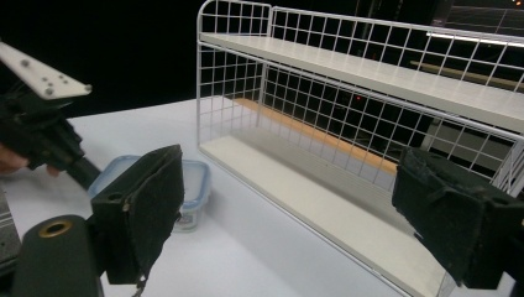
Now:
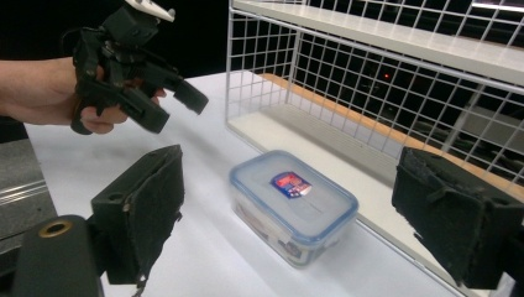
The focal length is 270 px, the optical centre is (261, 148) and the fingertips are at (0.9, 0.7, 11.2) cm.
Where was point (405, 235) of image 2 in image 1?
[363, 246]
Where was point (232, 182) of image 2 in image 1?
[207, 201]
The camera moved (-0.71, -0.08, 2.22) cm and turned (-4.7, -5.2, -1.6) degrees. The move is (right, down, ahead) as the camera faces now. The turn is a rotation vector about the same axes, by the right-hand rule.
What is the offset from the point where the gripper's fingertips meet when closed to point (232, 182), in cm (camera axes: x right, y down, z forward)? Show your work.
In image 1: (207, 201)
Lens distortion: small
Corrected for the turn = (207, 201) rotated by (4.7, 5.2, 1.6) degrees = (232, 177)
Shift in y = 177 - 182 = -5 px, too small to triangulate
Depth by eye: about 27.8 cm
Right of the camera = (x - centre x) * depth / focal length = (232 - 261) * 27.8 / 270 = -3.0 cm
Down from the camera = (y - centre y) * depth / focal length = (182 - 148) * 27.8 / 270 = 3.5 cm
Offset = (right, down, depth) - fingertips = (-3.0, 3.5, 27.8) - (0.9, 0.7, 11.2) = (-3.9, 2.8, 16.6) cm
If I closed now, would that point be between the fingertips? no
